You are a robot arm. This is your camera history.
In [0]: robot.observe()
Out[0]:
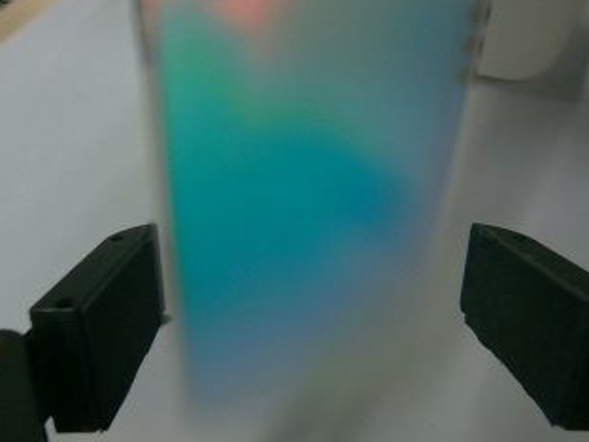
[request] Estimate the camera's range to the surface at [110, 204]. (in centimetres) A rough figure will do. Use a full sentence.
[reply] The surface at [110, 204] lies at roughly 23 cm from the camera.
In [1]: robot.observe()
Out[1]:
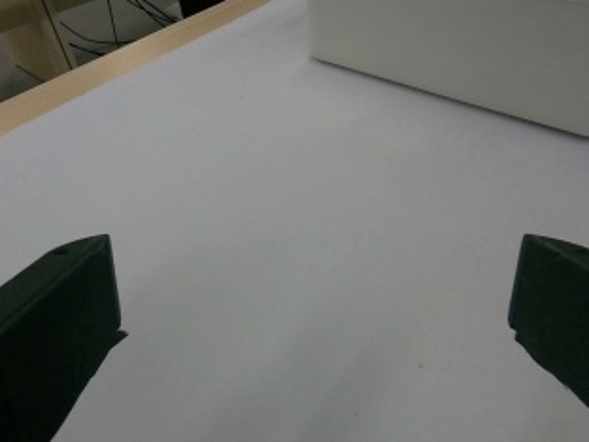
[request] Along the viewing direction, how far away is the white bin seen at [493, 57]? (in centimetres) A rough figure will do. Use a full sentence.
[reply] The camera depth at the white bin seen at [493, 57] is 31 cm.
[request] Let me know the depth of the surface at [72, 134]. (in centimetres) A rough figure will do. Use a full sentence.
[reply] The surface at [72, 134] has a depth from the camera of 33 cm.
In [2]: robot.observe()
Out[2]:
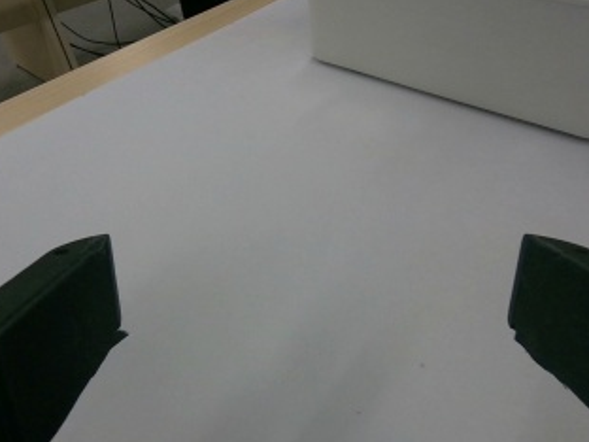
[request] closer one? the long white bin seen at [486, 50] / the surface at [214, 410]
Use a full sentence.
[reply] Depth-wise, of the long white bin seen at [486, 50] and the surface at [214, 410], the nearer is the surface at [214, 410].
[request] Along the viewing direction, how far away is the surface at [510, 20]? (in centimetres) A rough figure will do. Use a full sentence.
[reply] In camera coordinates, the surface at [510, 20] has a depth of 29 cm.
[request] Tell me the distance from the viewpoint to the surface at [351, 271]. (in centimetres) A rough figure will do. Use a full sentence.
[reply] Measured from the camera, the surface at [351, 271] is 24 cm away.
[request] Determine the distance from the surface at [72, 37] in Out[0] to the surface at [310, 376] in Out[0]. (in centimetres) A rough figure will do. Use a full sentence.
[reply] Going straight from the surface at [72, 37] in Out[0] to the surface at [310, 376] in Out[0] covers 32 cm.
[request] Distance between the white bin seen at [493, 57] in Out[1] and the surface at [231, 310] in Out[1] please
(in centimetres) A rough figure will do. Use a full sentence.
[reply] The distance from the white bin seen at [493, 57] in Out[1] to the surface at [231, 310] in Out[1] is 27 cm.
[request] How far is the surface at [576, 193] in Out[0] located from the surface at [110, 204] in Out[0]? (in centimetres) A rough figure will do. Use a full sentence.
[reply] The vector from the surface at [576, 193] in Out[0] to the surface at [110, 204] in Out[0] has a length of 24 cm.
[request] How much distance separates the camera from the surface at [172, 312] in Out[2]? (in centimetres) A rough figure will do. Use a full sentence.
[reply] The camera depth at the surface at [172, 312] in Out[2] is 22 cm.
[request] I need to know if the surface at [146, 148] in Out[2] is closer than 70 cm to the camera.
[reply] yes
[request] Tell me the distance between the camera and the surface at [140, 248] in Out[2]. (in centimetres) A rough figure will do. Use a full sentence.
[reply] The camera sees the surface at [140, 248] in Out[2] at a depth of 25 cm.
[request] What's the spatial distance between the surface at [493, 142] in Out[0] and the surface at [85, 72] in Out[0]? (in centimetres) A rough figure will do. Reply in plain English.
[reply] Straight-line distance, the surface at [493, 142] in Out[0] to the surface at [85, 72] in Out[0]: 28 cm.
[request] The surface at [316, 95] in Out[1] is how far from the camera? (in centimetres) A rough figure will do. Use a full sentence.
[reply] From the lens, the surface at [316, 95] in Out[1] is about 37 cm away.
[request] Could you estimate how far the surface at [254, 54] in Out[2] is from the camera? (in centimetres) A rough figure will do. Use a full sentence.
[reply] The range from the camera to the surface at [254, 54] in Out[2] is 43 cm.
